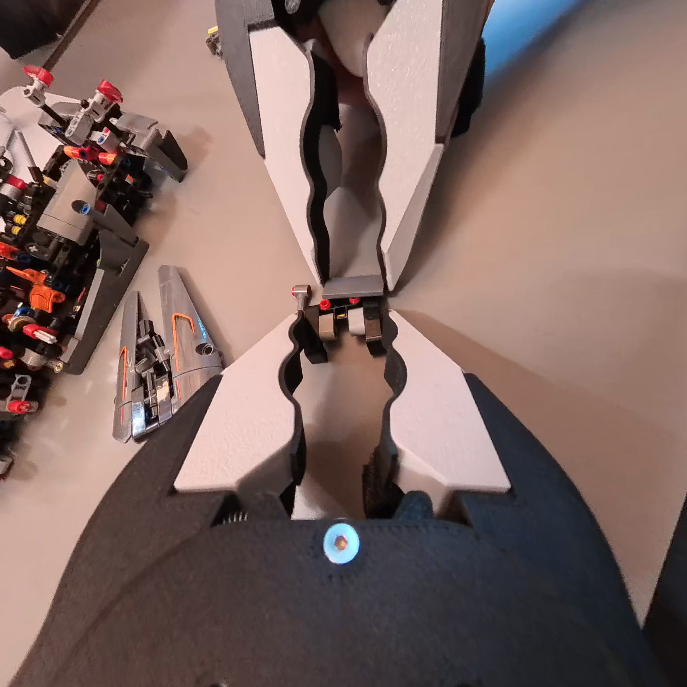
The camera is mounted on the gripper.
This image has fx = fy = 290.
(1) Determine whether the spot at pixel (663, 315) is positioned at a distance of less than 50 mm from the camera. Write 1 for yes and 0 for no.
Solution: 0
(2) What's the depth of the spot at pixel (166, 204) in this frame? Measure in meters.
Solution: about 0.214 m
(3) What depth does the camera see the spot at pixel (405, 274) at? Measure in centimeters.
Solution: about 15.7 cm
